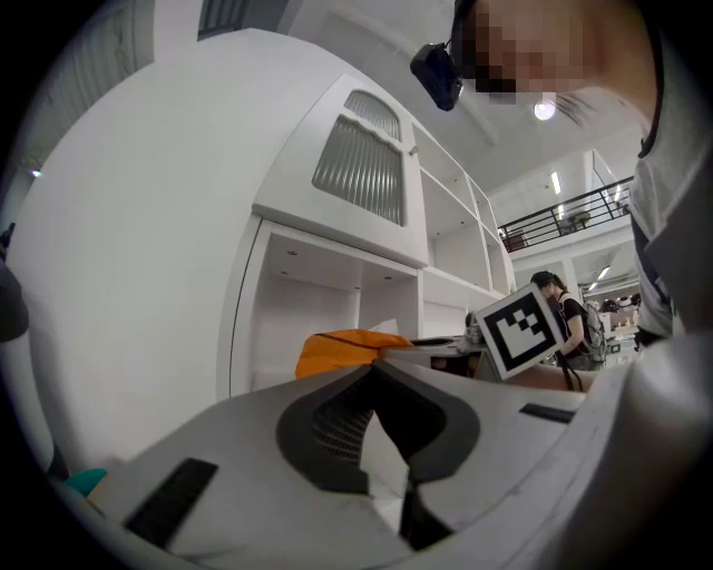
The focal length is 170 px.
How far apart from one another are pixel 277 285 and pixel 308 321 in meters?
0.116

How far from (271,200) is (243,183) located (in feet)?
1.051

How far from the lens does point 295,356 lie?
1.243 feet

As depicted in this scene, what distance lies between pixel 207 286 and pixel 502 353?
1.622 feet

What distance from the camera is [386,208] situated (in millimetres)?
258

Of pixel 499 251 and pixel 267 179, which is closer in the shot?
pixel 267 179

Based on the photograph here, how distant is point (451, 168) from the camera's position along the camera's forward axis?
0.675 meters

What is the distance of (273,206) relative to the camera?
17.1cm

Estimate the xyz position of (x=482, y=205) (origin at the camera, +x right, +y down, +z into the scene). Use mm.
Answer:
(710, -454, 807)

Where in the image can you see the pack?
(344, 349)

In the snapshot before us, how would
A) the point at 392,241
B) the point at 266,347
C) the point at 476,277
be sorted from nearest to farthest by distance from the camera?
the point at 392,241 < the point at 266,347 < the point at 476,277

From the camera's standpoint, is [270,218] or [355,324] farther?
[355,324]

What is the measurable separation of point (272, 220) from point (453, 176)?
35.84 inches

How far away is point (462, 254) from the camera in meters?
0.625

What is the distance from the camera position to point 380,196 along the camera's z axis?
0.255 m

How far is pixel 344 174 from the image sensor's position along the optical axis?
8.83 inches

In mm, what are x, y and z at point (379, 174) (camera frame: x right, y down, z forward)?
(31, -187, 259)

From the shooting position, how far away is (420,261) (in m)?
0.291
